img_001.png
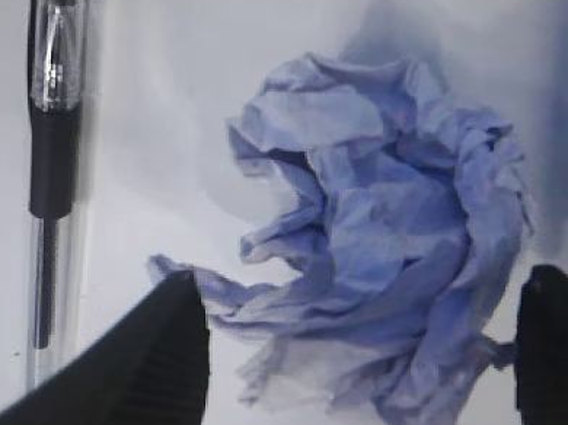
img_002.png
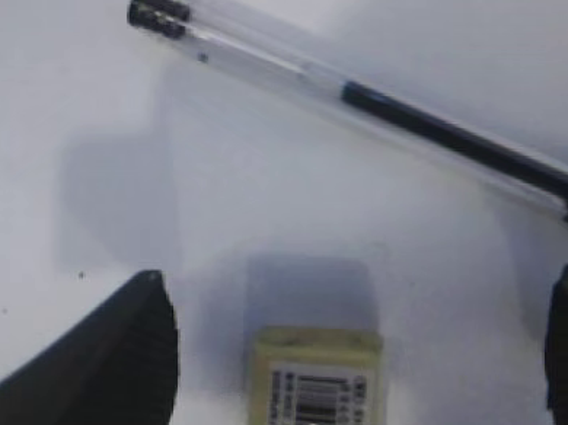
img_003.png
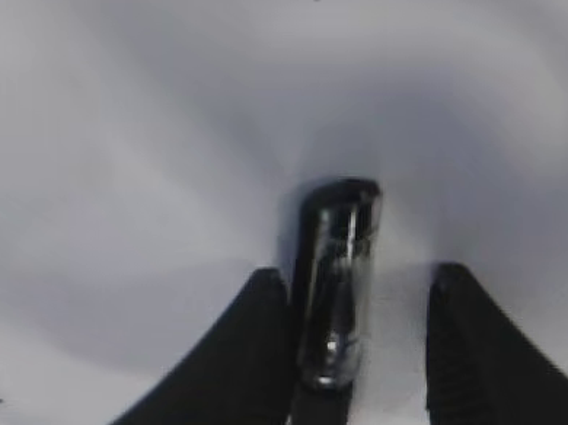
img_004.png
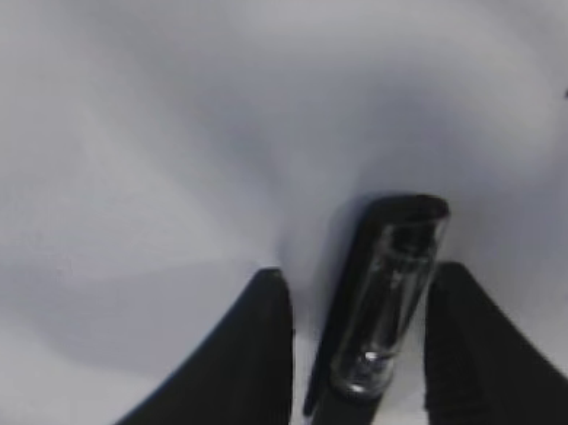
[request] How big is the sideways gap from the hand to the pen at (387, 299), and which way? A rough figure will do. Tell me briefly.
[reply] Probably 5 mm to the right.
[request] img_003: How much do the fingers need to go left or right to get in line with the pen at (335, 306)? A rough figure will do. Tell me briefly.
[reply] 3 mm to the left, approximately.
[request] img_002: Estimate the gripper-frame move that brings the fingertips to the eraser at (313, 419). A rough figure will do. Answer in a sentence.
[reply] Go 7 mm to the left, 18 mm down and 11 mm back.
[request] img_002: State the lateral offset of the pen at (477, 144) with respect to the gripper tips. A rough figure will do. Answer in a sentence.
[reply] It comes to 21 mm to the right.
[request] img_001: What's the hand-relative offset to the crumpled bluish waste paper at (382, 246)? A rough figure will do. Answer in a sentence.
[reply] You'd move 4 mm to the right, 10 mm up and 2 mm back.
